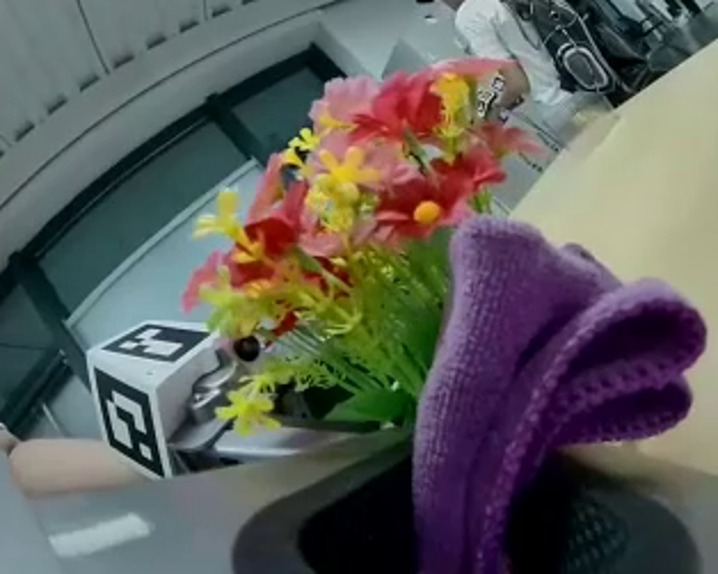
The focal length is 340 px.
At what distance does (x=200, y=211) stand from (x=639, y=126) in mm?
2621

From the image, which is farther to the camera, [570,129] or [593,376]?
[570,129]

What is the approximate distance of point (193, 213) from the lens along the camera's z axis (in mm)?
2475

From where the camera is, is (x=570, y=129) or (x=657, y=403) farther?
(x=570, y=129)

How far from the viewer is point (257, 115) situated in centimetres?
270.7

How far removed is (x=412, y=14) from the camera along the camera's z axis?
8.645 feet

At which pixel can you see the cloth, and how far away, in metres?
[529, 364], 0.071 metres

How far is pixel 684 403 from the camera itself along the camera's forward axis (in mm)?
68

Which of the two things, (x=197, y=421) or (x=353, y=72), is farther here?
(x=353, y=72)

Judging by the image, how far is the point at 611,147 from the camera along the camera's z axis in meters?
0.47

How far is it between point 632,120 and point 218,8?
2839 millimetres

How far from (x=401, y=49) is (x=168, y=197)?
1955mm

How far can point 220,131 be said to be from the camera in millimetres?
2672

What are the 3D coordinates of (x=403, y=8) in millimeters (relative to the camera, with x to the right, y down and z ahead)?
(234, -2531, 2632)

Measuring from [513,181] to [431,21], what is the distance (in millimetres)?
1341

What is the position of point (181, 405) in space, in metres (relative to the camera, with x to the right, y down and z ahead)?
(-0.096, 0.062, 0.184)

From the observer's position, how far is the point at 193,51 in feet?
7.14

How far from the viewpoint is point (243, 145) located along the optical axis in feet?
8.58
